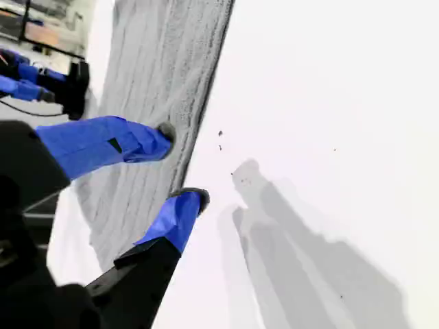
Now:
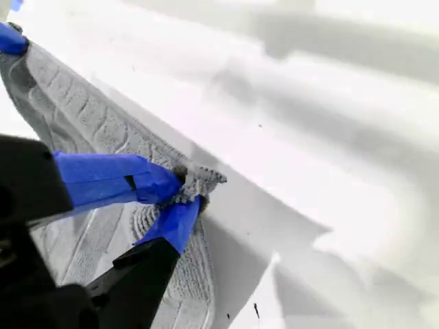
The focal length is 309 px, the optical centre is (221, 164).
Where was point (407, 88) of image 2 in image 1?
out of view
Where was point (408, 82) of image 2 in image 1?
out of view
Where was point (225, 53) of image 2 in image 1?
out of view
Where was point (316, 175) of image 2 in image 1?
out of view
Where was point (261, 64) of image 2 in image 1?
out of view
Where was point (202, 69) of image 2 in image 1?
out of view
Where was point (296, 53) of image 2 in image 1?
out of view
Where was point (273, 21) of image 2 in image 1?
out of view
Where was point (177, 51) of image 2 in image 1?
out of view
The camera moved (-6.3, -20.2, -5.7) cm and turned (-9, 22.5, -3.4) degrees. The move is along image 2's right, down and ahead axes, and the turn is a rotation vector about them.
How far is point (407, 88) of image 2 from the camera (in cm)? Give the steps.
Match in image 1: out of view, so can't triangulate
Depth: about 14.7 cm
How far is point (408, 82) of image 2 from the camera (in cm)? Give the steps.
Match in image 1: out of view, so can't triangulate
Depth: about 14.7 cm
